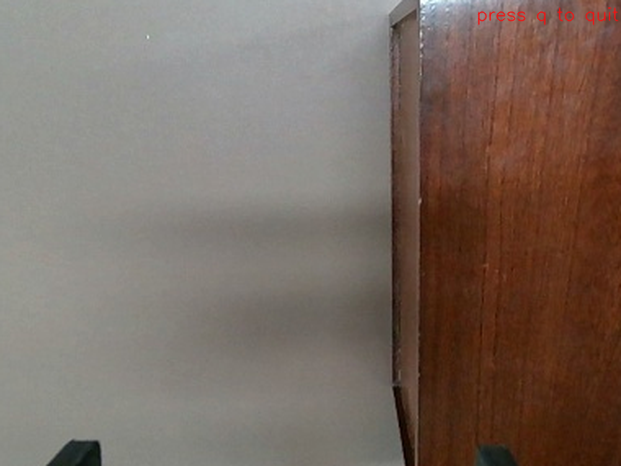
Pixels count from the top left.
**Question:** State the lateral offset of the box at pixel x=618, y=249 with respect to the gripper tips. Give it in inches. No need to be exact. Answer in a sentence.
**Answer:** To line the gripper up with the box at pixel x=618, y=249, it needs to move 7 inches to the right.

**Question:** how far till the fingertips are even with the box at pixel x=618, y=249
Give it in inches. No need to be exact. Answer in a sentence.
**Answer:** The axial distance from the jaws to the box at pixel x=618, y=249 is 7 inches.

